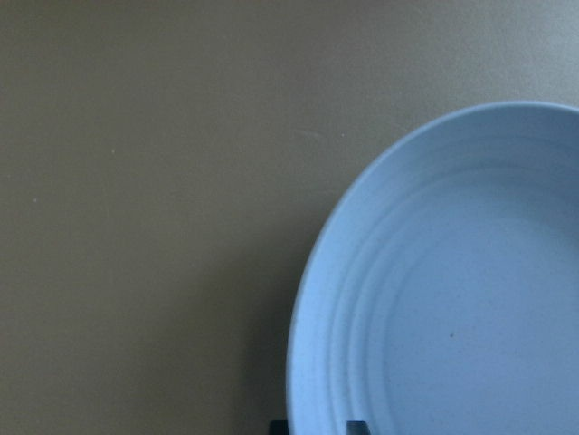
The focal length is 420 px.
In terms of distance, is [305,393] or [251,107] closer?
[305,393]

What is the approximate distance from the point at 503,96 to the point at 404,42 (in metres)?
0.058

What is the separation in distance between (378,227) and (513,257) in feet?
0.233

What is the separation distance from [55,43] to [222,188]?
0.308ft

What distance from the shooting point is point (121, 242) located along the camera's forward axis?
168mm

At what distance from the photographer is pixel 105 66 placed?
18.0cm

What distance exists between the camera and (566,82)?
0.224 m

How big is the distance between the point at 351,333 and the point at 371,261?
0.098 ft

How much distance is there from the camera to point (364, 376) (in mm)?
168

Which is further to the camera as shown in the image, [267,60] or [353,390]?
[267,60]

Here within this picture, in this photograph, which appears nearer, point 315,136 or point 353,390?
point 353,390

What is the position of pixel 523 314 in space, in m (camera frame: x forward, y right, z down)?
(0.189, 0.105, 0.042)

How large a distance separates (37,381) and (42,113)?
0.104 metres

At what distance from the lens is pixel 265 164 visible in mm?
185

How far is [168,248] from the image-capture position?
0.561 feet

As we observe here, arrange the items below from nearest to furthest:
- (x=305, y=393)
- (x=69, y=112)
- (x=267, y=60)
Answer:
(x=305, y=393) → (x=69, y=112) → (x=267, y=60)

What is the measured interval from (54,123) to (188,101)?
55 mm

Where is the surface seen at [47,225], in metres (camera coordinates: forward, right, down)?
(0.164, -0.095, 0.002)

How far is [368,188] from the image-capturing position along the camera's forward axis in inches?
6.34

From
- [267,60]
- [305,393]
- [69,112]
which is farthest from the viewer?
[267,60]

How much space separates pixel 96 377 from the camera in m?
0.157

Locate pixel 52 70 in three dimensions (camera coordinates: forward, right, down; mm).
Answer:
(176, -99, -63)

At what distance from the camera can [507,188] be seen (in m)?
0.194
